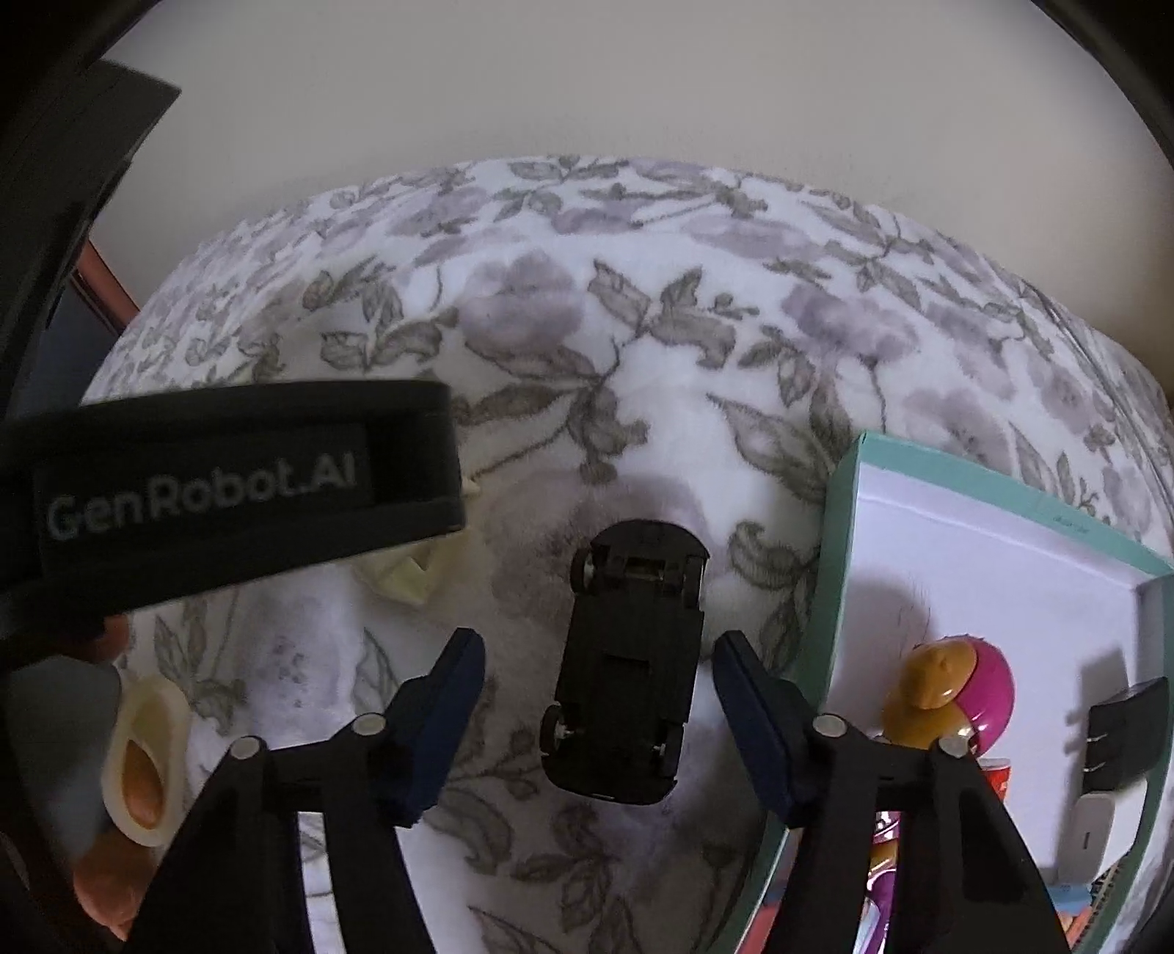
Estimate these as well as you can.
Query: Locate a floral blanket with one point. If it isn't there, say "absent".
Result: column 661, row 352
Query: the depth at the teal box at pixel column 837, row 558? Tell me briefly. If it isn't there, say "absent".
Result: Close to 11.0 centimetres.
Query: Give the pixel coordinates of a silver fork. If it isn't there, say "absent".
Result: absent
Query: How wide is the overturned black toy car from the gripper's point of view? Tell me briefly. If it isn't there, say "absent".
Result: Roughly 3.4 centimetres.
